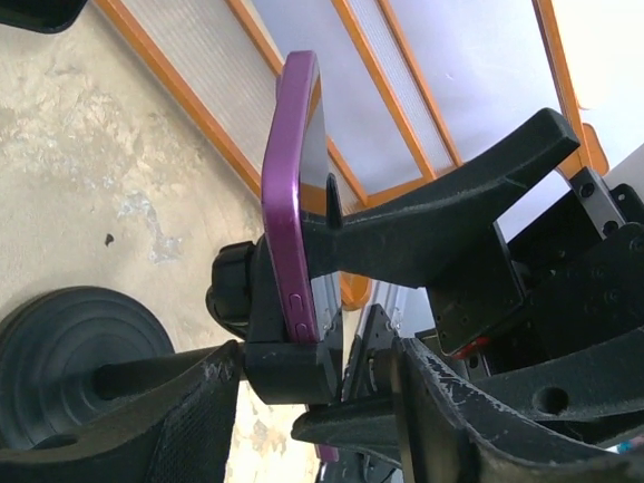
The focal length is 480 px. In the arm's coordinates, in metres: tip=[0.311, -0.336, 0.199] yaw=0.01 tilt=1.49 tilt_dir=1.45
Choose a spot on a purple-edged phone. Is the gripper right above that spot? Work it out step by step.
Purple-edged phone: at (305, 305)
Going straight down, the gripper lands at: (16, 430)
Gap right in the picture ≈ -0.025 m (as if seen from straight overhead; perspective puts the point's pixel right of the landing spot)
Gap up in the picture ≈ 0.000 m
Picture right, in the arm's axes = (cos(yaw), sin(yaw)) = (cos(0.01), sin(0.01)) = (1.000, 0.010)
Picture up, in the arm's axes = (-sin(yaw), cos(yaw)) = (-0.010, 1.000)
Move = gap right * picture right + gap up * picture up = -0.025 * (1.000, 0.010) + 0.000 * (-0.010, 1.000) = (-0.025, 0.000) m
Goal = tip + move = (0.311, -0.336) + (-0.025, 0.000) = (0.286, -0.336) m
Length of the move = sqrt((-0.025)^2 + 0.000^2) = 0.025 m
Lined up (within 0.02 m)? 0.025 >= 0.02, so no
